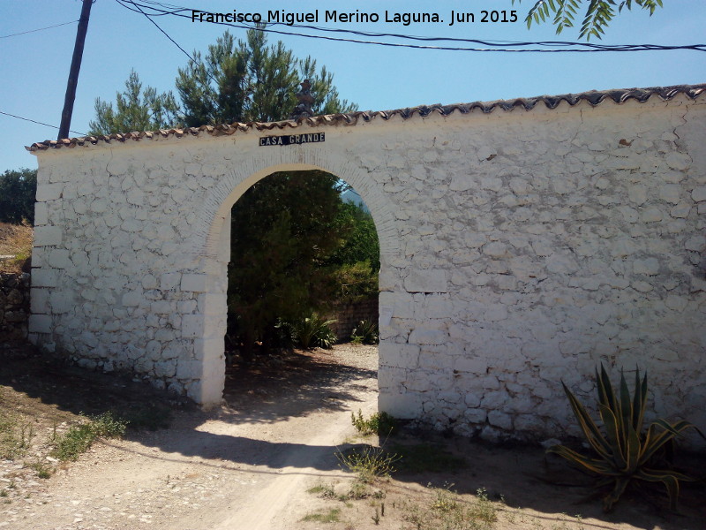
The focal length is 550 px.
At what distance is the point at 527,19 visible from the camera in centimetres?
387

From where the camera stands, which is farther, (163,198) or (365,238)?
(365,238)

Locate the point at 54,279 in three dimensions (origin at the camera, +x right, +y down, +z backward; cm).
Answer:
(-414, 20, -760)

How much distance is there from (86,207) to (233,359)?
412cm

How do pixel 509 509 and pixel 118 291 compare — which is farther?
pixel 118 291

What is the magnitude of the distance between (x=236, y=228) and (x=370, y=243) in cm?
852

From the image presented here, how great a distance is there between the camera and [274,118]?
10453 millimetres

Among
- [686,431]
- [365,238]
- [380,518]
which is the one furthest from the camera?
[365,238]

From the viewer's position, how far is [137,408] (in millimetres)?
6289

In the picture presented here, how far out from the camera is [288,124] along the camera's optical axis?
6383 millimetres

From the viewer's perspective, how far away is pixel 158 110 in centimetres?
1220

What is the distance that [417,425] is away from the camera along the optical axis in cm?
580

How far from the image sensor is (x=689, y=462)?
192 inches

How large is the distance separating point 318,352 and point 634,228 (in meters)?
8.49

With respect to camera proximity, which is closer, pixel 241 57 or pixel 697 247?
pixel 697 247

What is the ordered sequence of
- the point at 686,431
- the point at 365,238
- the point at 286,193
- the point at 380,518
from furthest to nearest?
the point at 365,238 > the point at 286,193 > the point at 686,431 > the point at 380,518

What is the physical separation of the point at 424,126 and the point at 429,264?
151 cm

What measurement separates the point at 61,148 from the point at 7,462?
4575 millimetres

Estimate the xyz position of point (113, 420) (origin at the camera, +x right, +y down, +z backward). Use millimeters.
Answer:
(-2545, 1654, -5828)

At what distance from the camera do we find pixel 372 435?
580 centimetres

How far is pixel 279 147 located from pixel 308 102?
1.34 meters

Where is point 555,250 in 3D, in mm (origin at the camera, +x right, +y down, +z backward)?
(2050, -147, -5555)

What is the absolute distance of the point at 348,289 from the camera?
13211 mm
